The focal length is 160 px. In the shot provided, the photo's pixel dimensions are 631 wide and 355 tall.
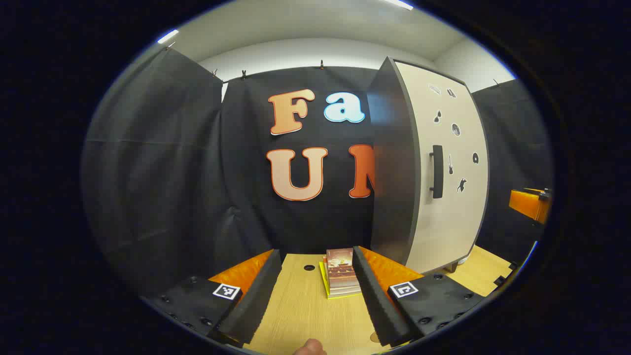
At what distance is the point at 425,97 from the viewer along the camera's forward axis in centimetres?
31.2

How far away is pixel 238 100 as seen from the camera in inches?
30.71

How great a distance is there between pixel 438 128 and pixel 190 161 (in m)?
0.946

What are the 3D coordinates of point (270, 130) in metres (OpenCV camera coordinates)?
(-0.270, -0.314, 0.824)

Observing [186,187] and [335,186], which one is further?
[335,186]

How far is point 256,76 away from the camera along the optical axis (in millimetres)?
786

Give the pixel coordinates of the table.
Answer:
[305,315]

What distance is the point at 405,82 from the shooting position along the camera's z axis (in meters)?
0.313

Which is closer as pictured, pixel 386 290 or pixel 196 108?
pixel 386 290

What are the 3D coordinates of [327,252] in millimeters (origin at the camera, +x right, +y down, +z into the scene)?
(41, 382, 680)

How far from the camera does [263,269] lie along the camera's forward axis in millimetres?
104

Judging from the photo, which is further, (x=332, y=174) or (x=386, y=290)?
(x=332, y=174)

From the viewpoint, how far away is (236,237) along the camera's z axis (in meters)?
0.760

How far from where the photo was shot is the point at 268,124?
82.1cm

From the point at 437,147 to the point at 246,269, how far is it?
0.427m

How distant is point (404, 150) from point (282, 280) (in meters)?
0.758

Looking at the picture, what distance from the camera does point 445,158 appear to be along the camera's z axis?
1.057ft

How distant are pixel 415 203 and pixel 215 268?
93.1 centimetres
